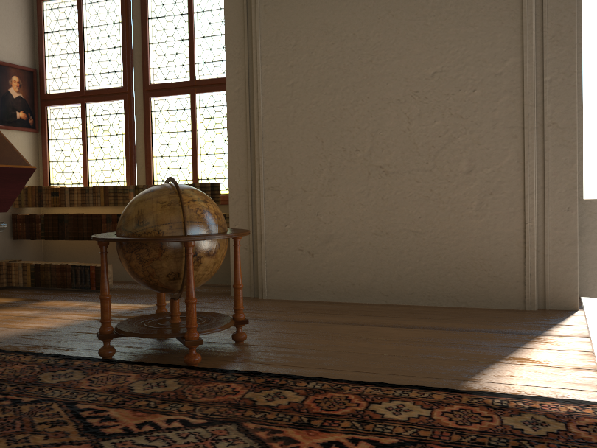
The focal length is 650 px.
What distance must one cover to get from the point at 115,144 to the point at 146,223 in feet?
17.2

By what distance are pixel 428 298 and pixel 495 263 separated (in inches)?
32.6

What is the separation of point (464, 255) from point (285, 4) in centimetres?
357

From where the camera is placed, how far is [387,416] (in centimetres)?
366

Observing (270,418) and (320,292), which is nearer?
(270,418)

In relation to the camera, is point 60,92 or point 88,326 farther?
point 60,92

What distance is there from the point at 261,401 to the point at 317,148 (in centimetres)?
417

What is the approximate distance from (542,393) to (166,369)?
2575 millimetres

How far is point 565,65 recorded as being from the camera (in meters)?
6.69

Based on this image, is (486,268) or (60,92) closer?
(486,268)

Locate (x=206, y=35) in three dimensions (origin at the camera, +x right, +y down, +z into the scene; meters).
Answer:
(-1.29, -2.67, 9.19)

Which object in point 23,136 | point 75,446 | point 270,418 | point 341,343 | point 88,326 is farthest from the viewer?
point 23,136

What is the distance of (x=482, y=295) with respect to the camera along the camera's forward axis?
23.1 ft

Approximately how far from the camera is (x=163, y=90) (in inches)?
373

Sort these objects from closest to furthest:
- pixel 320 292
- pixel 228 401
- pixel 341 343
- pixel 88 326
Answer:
1. pixel 228 401
2. pixel 341 343
3. pixel 88 326
4. pixel 320 292

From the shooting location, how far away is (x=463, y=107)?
7003 millimetres

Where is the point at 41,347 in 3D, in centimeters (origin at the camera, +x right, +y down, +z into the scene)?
(-222, 107, 567)

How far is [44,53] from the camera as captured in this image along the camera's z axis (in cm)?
1024

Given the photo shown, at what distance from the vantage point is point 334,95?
7.52 m

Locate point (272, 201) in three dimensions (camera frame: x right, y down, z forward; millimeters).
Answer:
(-316, -271, 7884)

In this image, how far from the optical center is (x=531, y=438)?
10.8 ft

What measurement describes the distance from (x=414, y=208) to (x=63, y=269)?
4.91 metres

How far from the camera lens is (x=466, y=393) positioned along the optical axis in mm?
4049
